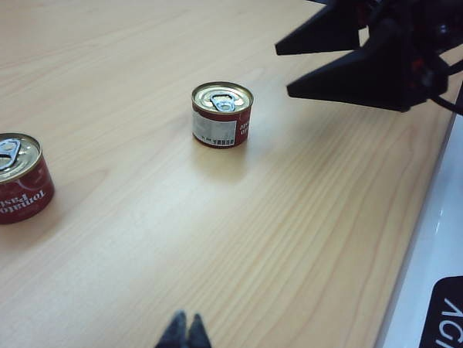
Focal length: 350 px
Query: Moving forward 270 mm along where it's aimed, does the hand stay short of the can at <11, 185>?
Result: No.
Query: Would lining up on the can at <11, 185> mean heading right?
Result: No.
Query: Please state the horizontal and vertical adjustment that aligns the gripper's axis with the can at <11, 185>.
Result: 126 mm to the left; 28 mm down.
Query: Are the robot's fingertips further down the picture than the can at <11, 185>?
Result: Yes.
